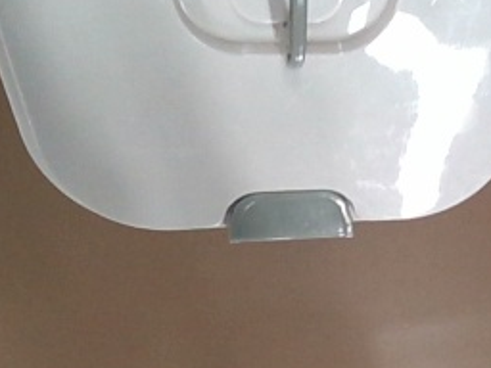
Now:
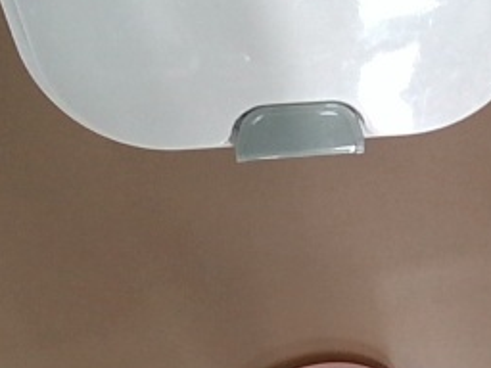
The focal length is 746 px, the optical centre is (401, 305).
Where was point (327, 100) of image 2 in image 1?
[318, 189]
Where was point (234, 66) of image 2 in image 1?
[229, 157]
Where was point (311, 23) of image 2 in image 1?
[304, 121]
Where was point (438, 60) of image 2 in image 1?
[426, 154]
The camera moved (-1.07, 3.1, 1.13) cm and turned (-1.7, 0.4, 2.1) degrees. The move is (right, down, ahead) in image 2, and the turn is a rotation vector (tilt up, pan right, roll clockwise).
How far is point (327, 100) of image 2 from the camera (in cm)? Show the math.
Match in image 1: (318, 189)
Lens distortion: small
With the camera's turn undone = (318, 189) rotated by (1.7, -0.4, -2.1) degrees = (308, 169)
Parallax in y = 169 − 100 = 69 px
Pixels from centre = 169 − 305 = -136 px
Depth = (focal length × move down − pixels from centre × move ahead) / parallax = (746 × 3.1 − (-136) × 1.13) / 69 = (2312.6 − (-153.68)) / 69 = 2466.28 / 69 = 35.7 cm
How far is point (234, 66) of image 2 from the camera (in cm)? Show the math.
Match in image 1: (229, 157)
Lens distortion: small
With the camera's turn undone = (229, 157) rotated by (1.7, -0.4, -2.1) degrees = (217, 140)
Parallax in y = 140 − 66 = 74 px
Pixels from centre = 140 − 305 = -165 px
Depth = (focal length × move down − pixels from centre × move ahead) / parallax = (746 × 3.1 − (-165) × 1.13) / 74 = (2312.6 − (-186.45)) / 74 = 2499.05 / 74 = 33.8 cm
